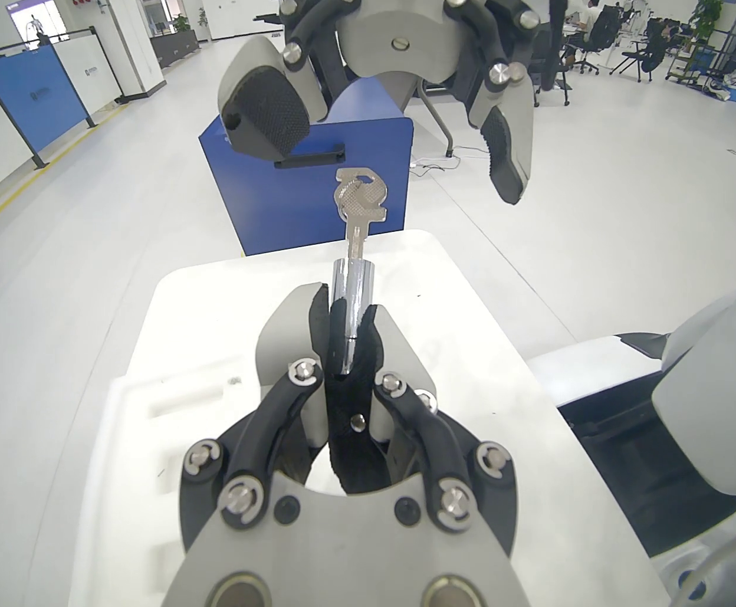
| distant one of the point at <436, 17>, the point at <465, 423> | The point at <465, 423>. |
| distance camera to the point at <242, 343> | 44.7 centimeters. |
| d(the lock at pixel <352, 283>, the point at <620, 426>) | 82.7 centimeters. |
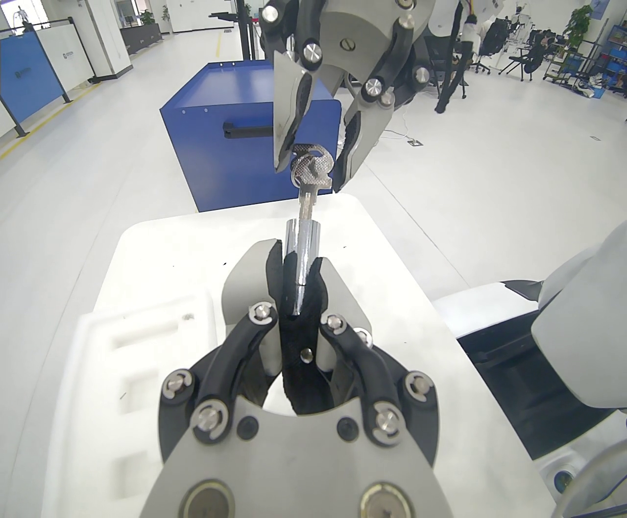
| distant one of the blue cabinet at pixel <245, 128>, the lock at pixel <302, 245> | The blue cabinet. |
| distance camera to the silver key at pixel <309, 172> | 12.7 centimeters. |
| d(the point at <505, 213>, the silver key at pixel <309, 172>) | 207.7 centimeters. |
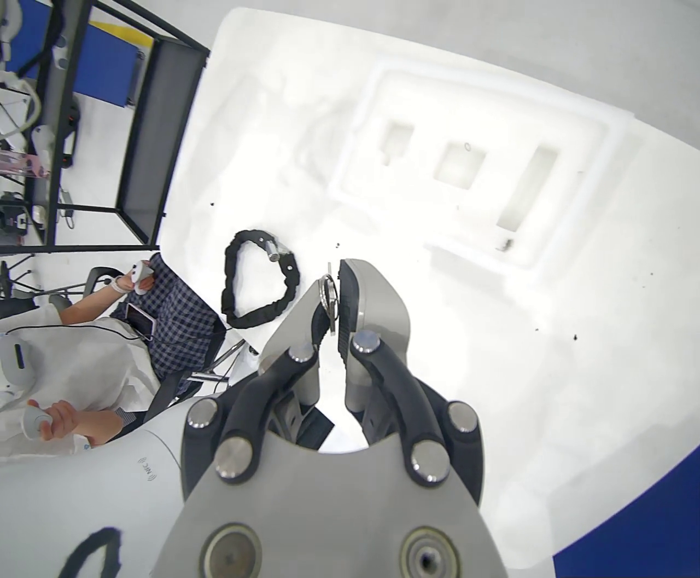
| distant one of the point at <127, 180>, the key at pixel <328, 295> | The point at <127, 180>. |
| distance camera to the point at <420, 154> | 34.1 centimeters. |
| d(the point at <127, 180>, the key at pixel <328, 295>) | 151.5 centimeters. |
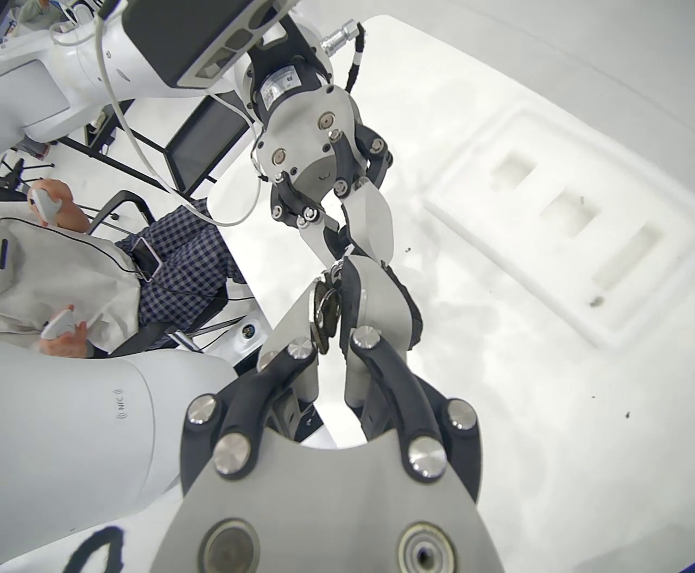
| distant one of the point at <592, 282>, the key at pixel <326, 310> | The point at <592, 282>. |
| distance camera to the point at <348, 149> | 15.4 centimeters. |
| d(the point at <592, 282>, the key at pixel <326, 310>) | 36.2 centimeters. |
